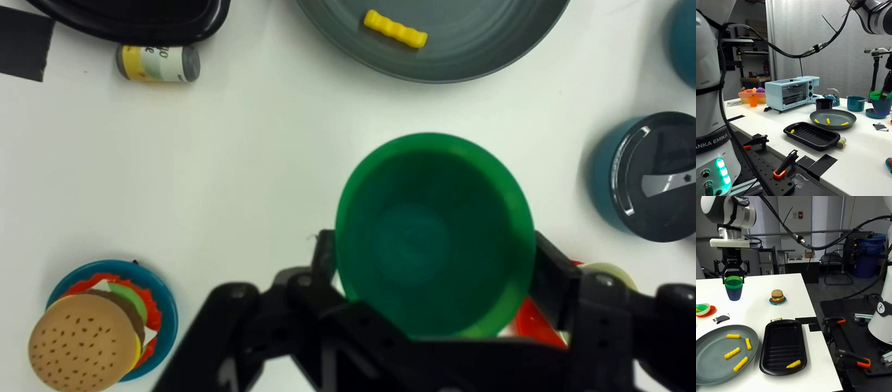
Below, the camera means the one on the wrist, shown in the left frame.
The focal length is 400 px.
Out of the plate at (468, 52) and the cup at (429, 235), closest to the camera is the cup.
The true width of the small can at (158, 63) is 2.6 centimetres.
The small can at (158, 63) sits 29.2 centimetres from the camera.
